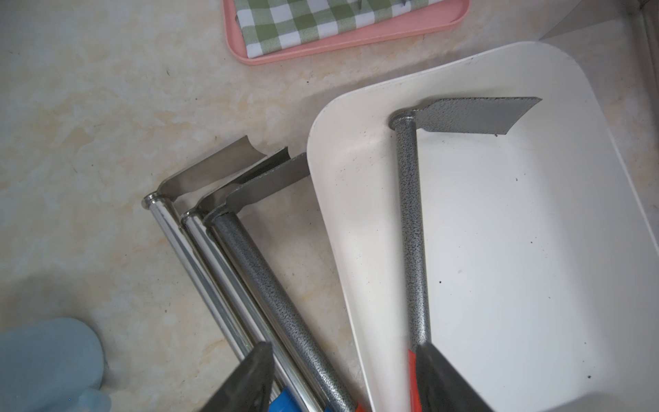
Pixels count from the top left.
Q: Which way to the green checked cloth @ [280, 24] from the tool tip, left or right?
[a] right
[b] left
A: b
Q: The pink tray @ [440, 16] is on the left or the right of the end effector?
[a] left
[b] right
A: b
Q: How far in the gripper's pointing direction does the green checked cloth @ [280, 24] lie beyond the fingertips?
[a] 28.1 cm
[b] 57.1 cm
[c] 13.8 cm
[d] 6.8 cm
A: a
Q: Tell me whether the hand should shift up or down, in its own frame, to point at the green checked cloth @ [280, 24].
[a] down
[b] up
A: b
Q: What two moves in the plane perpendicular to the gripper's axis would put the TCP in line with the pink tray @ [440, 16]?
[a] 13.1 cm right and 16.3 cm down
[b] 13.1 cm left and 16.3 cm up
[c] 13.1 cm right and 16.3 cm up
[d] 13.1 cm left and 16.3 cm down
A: c
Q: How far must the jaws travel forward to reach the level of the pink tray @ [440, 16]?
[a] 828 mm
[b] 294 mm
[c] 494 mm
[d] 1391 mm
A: b
